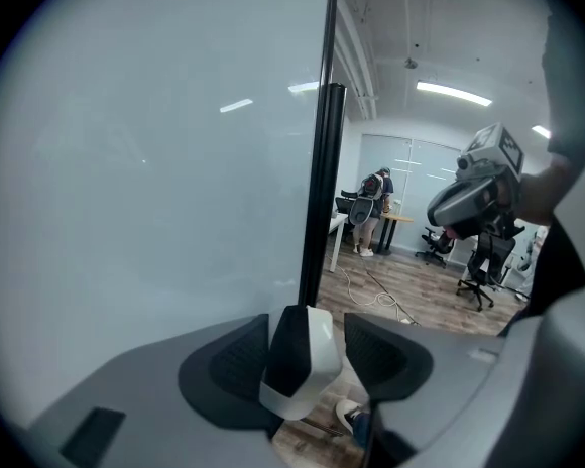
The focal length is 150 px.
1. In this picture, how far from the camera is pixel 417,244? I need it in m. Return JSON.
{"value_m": 2.71}
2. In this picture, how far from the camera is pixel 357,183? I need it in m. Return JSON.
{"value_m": 3.07}
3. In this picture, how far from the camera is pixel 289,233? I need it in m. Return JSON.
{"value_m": 0.13}
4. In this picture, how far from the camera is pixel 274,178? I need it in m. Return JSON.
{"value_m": 0.09}
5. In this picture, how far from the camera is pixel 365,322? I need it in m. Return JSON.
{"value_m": 0.07}
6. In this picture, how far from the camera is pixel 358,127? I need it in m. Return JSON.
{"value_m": 2.75}
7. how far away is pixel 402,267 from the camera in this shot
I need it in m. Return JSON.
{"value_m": 2.12}
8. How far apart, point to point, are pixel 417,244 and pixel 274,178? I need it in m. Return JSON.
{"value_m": 3.78}
